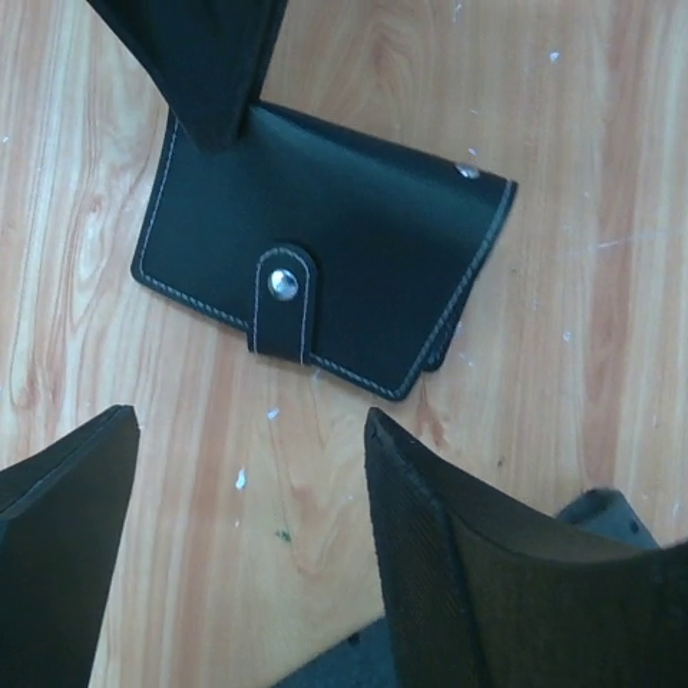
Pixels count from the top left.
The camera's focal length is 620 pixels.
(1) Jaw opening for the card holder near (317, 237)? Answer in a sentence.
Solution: For the card holder near (317, 237), the width is 10.3cm.
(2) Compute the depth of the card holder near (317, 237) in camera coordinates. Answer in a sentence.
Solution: The depth of the card holder near (317, 237) is 18.6cm.
